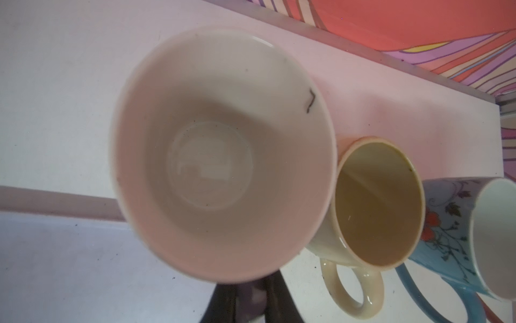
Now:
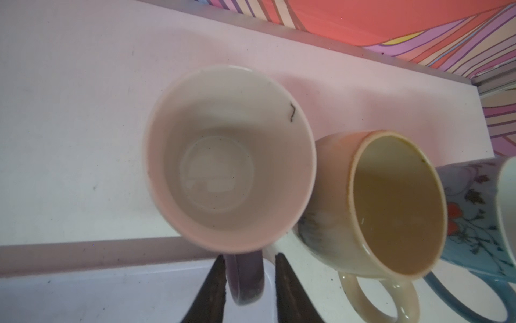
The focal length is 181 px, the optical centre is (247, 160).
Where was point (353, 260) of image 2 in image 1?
[328, 245]
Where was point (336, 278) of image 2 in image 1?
[318, 265]
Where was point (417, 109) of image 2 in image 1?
[428, 121]
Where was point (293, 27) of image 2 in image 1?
[313, 24]
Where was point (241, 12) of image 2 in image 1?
[264, 5]
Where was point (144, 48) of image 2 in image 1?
[169, 33]
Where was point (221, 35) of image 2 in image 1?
[241, 27]
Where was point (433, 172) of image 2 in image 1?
[419, 181]
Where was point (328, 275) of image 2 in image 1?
[312, 263]
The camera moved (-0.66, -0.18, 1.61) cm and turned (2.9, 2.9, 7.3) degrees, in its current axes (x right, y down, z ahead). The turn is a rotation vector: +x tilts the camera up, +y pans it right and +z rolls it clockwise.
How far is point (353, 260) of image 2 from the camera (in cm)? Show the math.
Same point in image 1: (328, 245)
Lens distortion: small, but non-square pixels can throw off triangulation
Estimated depth: about 10.5 cm
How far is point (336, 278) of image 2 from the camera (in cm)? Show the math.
Same point in image 1: (318, 265)
Lens distortion: small, but non-square pixels can throw off triangulation
Estimated depth: about 18.8 cm
